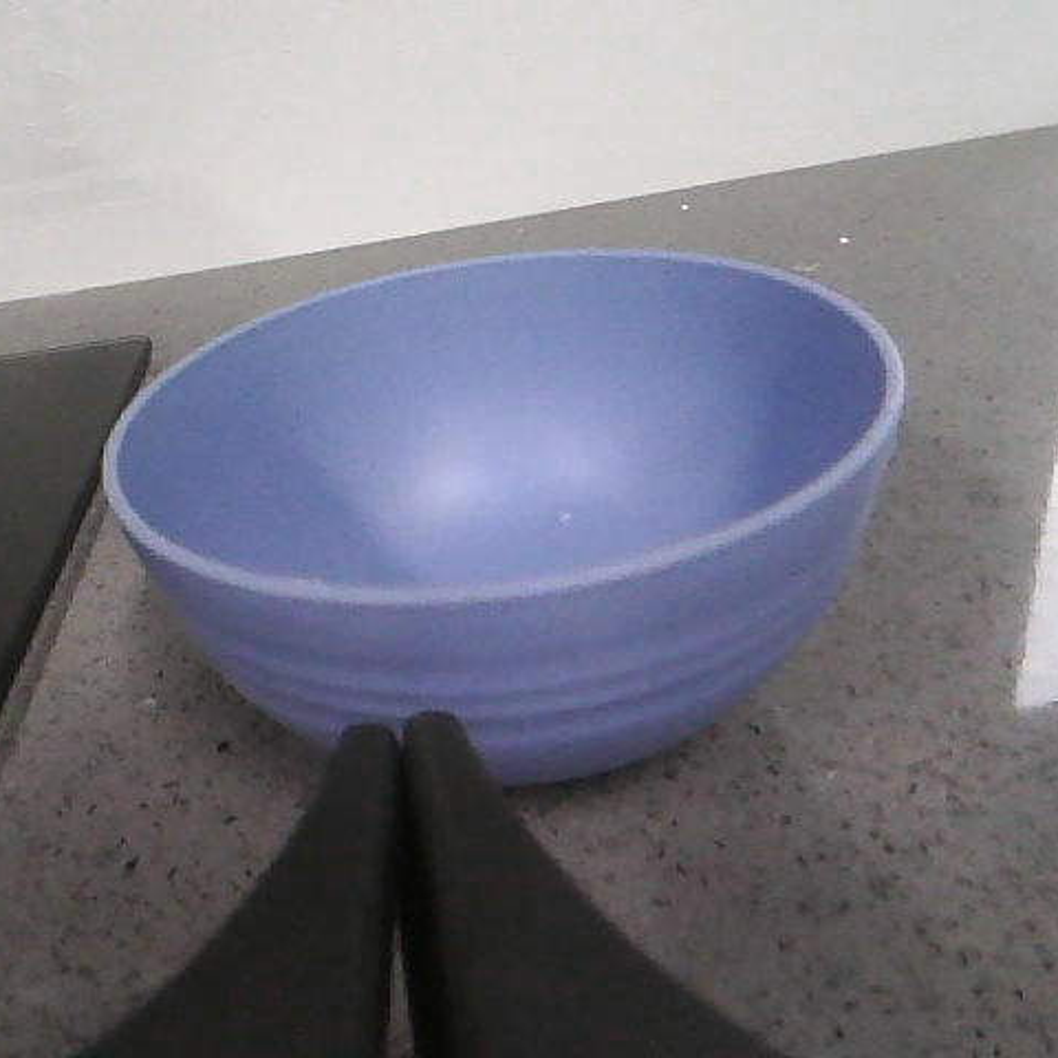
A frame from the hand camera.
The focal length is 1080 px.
how far away is the blue bowl at (545, 497) from the camera in this shot
28.6 centimetres

Looking at the picture, what's the actual width of the blue bowl at (545, 497)?
11.9 centimetres

